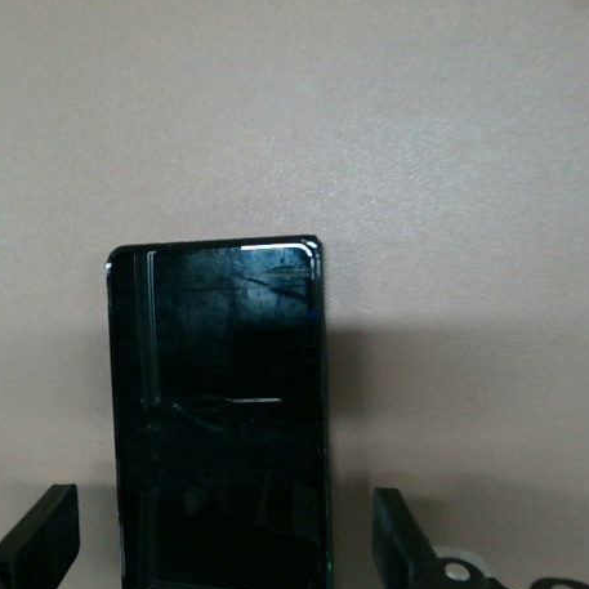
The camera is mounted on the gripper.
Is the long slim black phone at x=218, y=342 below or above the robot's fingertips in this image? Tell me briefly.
In the image, the long slim black phone at x=218, y=342 is above the robot's fingertips.

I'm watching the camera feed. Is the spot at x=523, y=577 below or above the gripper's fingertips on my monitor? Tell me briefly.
The spot at x=523, y=577 appears below the gripper's fingertips in the picture.

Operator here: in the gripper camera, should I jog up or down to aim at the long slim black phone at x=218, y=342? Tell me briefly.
Move the hand up.

